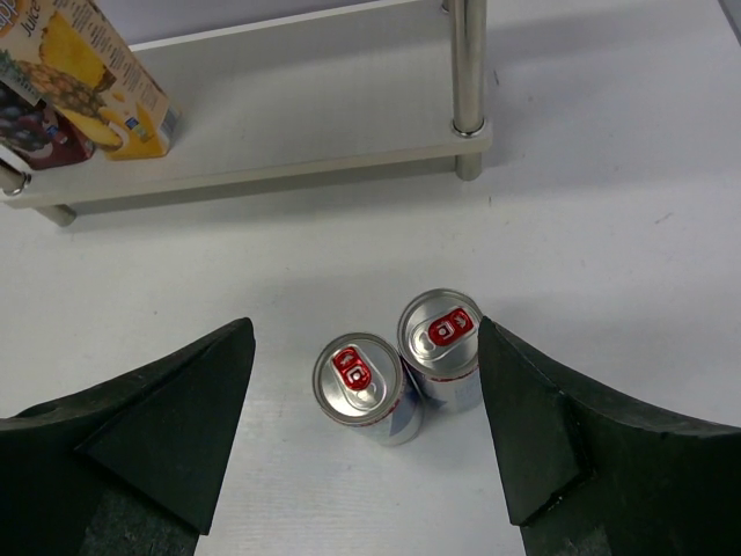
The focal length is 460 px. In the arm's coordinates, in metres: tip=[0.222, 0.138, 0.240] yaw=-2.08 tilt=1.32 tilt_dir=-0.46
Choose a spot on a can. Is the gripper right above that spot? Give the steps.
Can: pixel (364, 388)
Spot straight below the gripper: (436, 423)
Gap right in the picture ≈ -0.026 m
Gap up in the picture ≈ 0.003 m
Picture right, in the arm's axes = (cos(yaw), sin(yaw)) = (cos(-2.08), sin(-2.08)) = (-0.487, -0.873)
Picture up, in the arm's axes = (-sin(yaw), cos(yaw)) = (0.873, -0.487)
Move = gap right × picture right + gap up × picture up = -0.026 × (-0.487, -0.873) + 0.003 × (0.873, -0.487) = (0.015, 0.021) m
Target = tip + move = (0.222, 0.138) + (0.015, 0.021) = (0.237, 0.159) m
Length of the move = √(0.015² + 0.021²) = 0.026 m
Lined up (within 0.02 m)? 0.026 ≥ 0.02, so no
